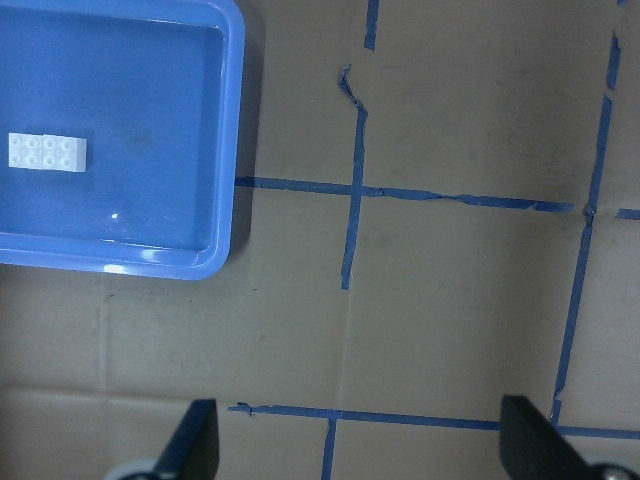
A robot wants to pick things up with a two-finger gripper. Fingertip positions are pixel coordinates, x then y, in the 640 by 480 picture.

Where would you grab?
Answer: [[51, 124], [52, 180]]

